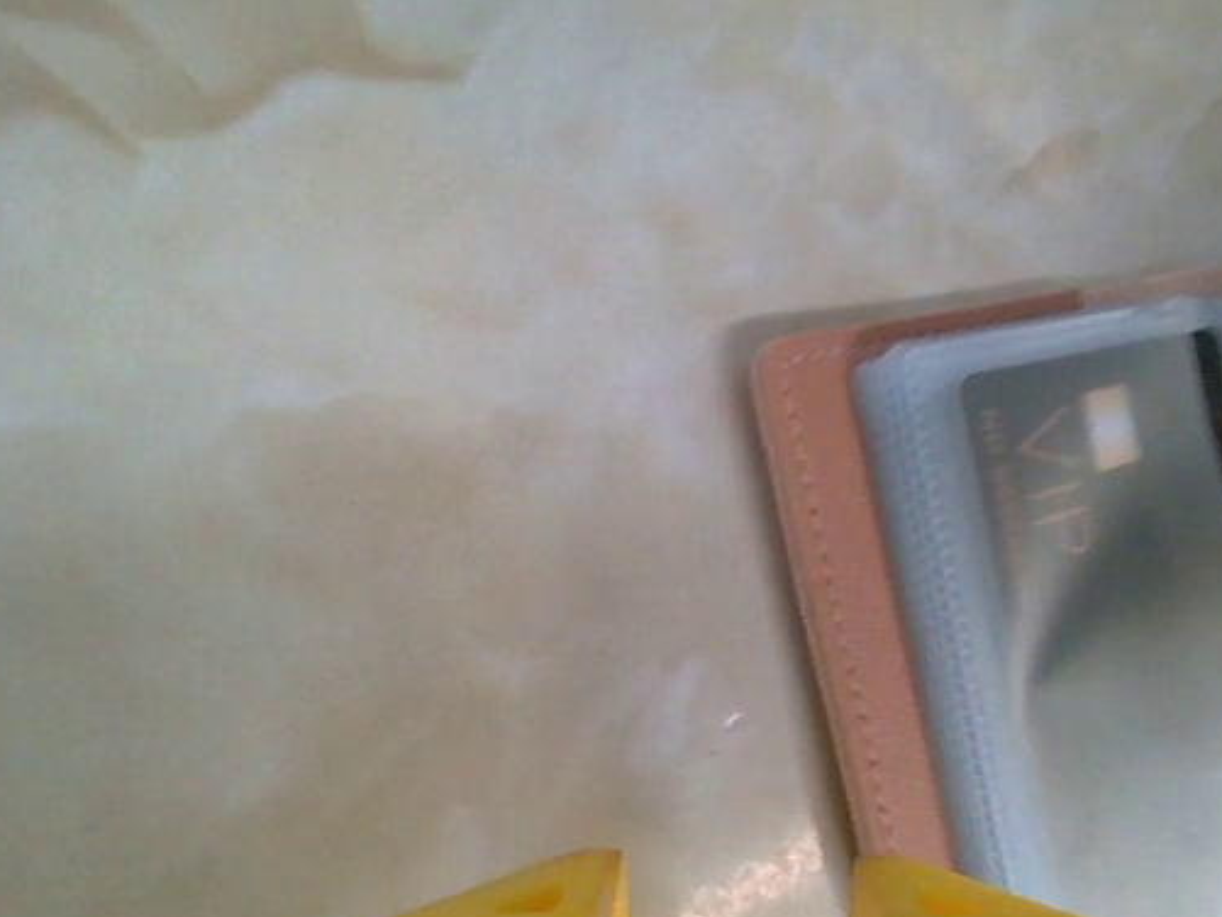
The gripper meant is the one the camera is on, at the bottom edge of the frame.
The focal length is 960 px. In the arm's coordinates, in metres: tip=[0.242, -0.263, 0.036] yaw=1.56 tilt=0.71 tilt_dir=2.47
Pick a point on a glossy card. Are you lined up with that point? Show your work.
Glossy card: at (1115, 618)
Spot straight below the gripper: (651, 853)
Error right in the picture ≈ 0.064 m
Error up in the picture ≈ 0.029 m
Picture right, in the arm's axes = (cos(yaw), sin(yaw)) = (cos(1.56), sin(1.56)) = (0.011, 1.000)
Picture up, in the arm's axes = (-sin(yaw), cos(yaw)) = (-1.000, 0.011)
Move = error right × picture right + error up × picture up = 0.064 × (0.011, 1.000) + 0.029 × (-1.000, 0.011) = (-0.028, 0.064) m
New position = tip + move = (0.242, -0.263) + (-0.028, 0.064) = (0.214, -0.199) m
Distance to move = √((-0.028)² + 0.064²) = 0.070 m
Lined up (within 0.02 m)? 0.070 ≥ 0.02, so no
